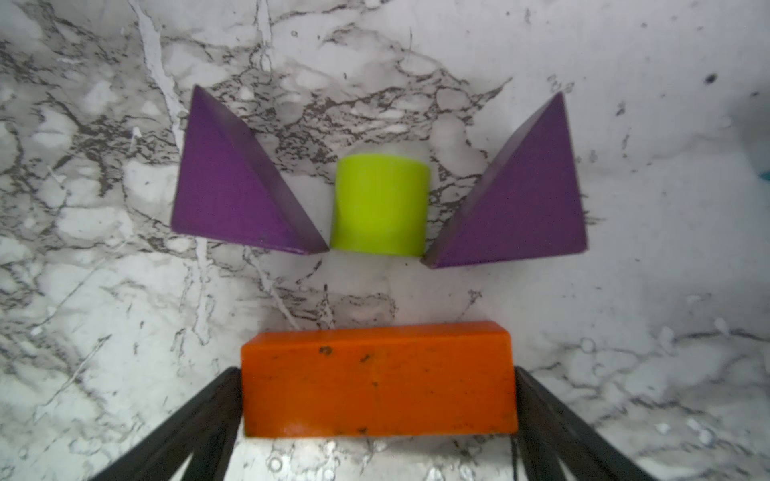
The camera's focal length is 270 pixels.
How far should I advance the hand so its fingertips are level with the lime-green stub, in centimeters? 1.9
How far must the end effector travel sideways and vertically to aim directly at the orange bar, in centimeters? left by 0.1, then up by 0.9
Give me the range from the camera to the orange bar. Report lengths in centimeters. 8.6
